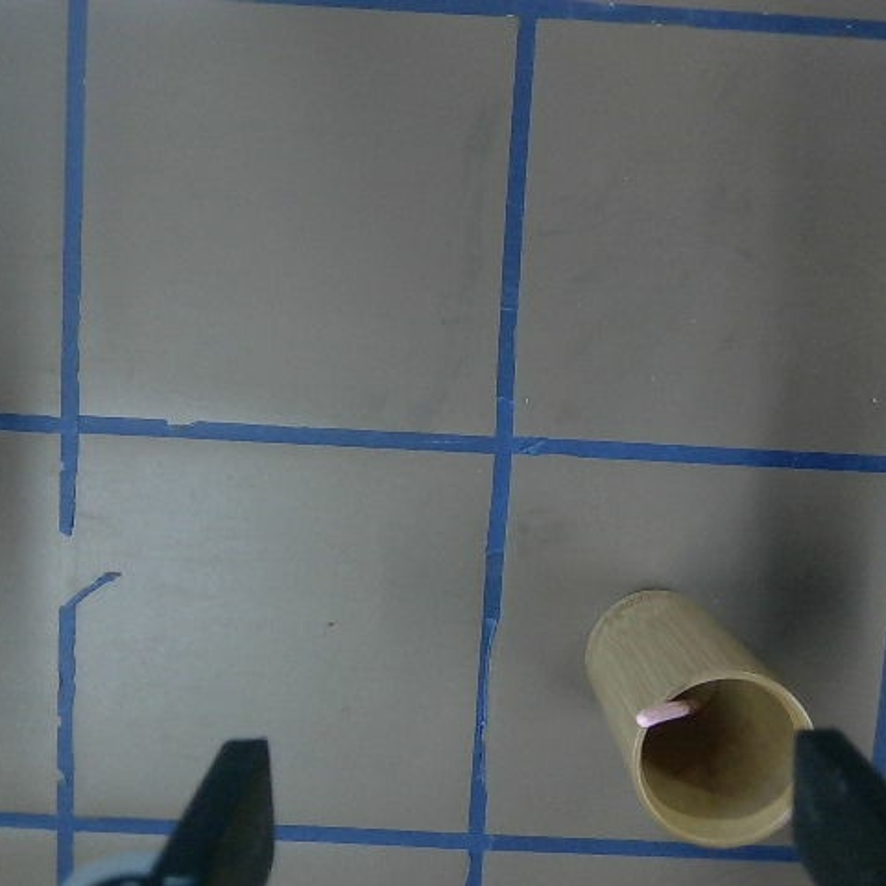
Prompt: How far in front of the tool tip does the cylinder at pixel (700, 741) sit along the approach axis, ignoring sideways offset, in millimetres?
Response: 295 millimetres

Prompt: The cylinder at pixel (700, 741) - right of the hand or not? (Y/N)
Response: Y

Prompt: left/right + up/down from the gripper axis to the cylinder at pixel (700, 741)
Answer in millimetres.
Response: 116 millimetres right, then 138 millimetres down

